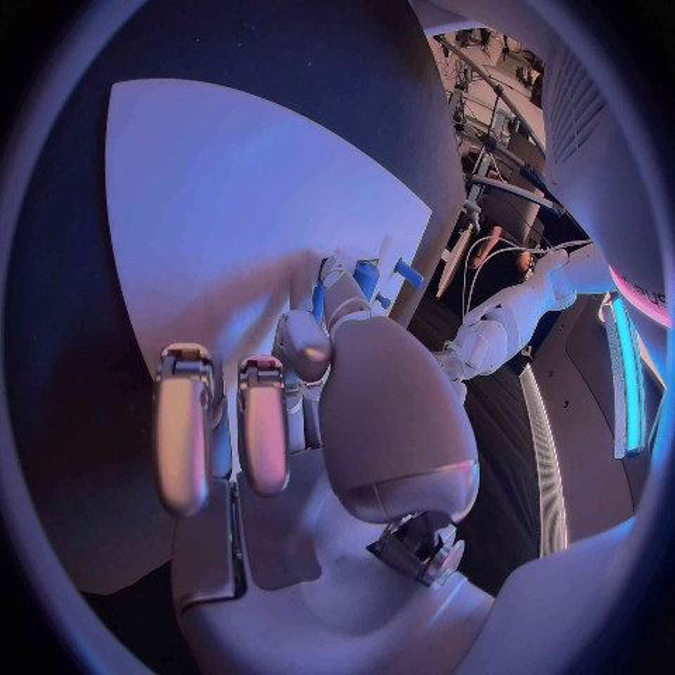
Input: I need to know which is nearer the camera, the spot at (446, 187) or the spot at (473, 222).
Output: spot at (446, 187)
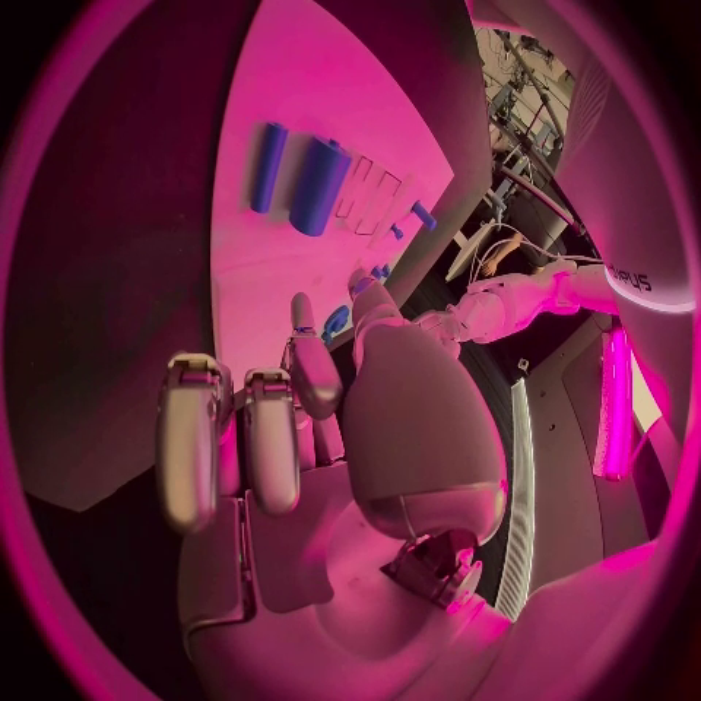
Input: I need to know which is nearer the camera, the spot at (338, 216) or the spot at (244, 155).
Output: spot at (244, 155)
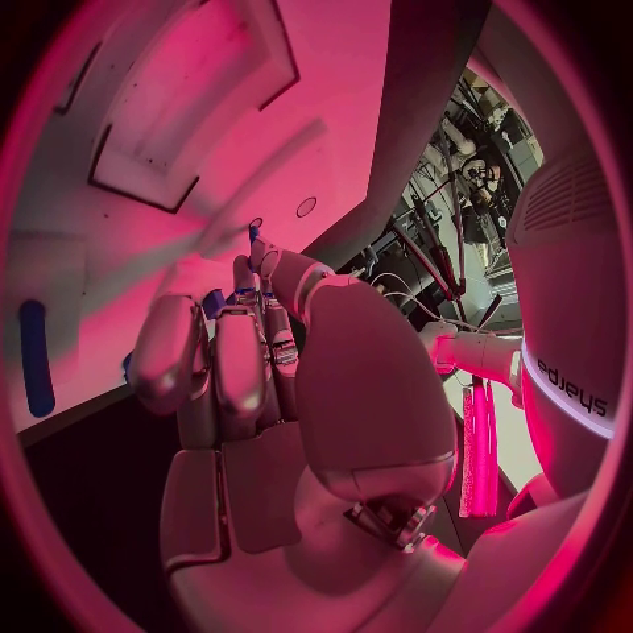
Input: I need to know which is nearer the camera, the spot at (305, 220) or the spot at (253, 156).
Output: spot at (253, 156)
